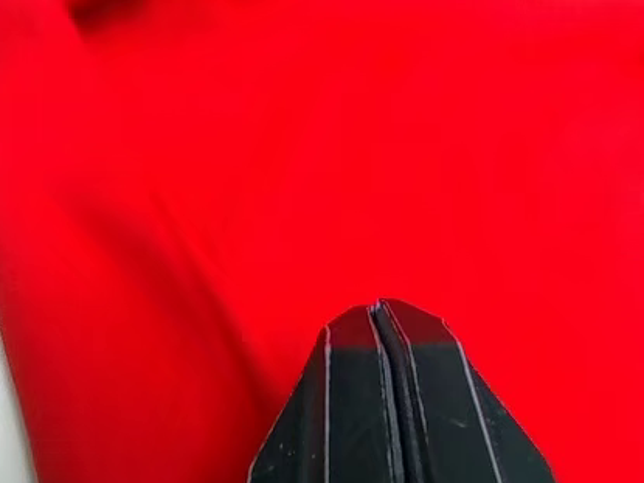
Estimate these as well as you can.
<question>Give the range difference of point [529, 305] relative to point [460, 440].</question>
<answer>That's about 7.7cm.</answer>
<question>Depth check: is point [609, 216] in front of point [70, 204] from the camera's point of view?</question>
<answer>No</answer>
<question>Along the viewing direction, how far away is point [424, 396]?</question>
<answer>6.5cm, roughly.</answer>
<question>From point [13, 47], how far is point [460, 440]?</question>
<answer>roughly 16.4cm</answer>
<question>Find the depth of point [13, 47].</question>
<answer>It's about 17.0cm away.</answer>
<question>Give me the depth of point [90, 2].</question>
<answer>I'd estimate 19.3cm.</answer>
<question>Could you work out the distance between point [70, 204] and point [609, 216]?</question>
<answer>Estimated: 13.8cm.</answer>
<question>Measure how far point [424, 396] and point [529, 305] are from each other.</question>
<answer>It's about 8.2cm.</answer>
